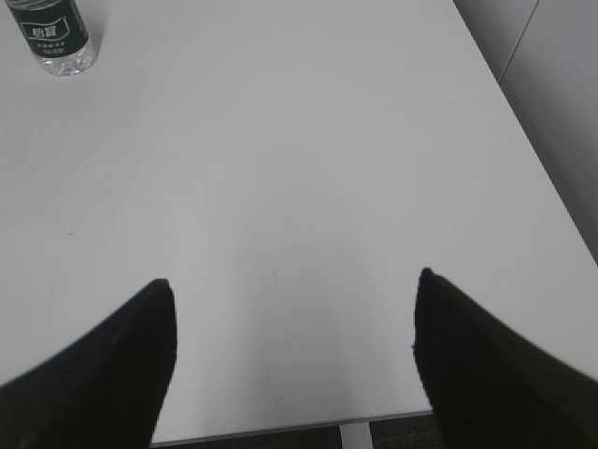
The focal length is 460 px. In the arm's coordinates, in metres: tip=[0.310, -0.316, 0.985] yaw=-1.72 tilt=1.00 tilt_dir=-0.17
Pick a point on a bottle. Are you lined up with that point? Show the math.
Bottle: pixel (50, 23)
Where the gripper would land if lowered straight down: (281, 425)
Gap right in the image ~ -0.223 m
Gap up in the image ~ 0.350 m
Image right, in the arm's axes = (cos(yaw), sin(yaw)) = (cos(-1.72), sin(-1.72)) = (-0.149, -0.989)
Image up, in the arm's axes = (-sin(yaw), cos(yaw)) = (0.989, -0.149)
Move = gap right * image right + gap up * image up = -0.223 * (-0.149, -0.989) + 0.350 * (0.989, -0.149) = (0.379, 0.168) m
Target = tip + move = (0.310, -0.316) + (0.379, 0.168) = (0.689, -0.148) m
Distance to move = sqrt(0.379**2 + 0.168**2) = 0.415 m
Lined up (within 0.02 m)? 0.415 >= 0.02, so no
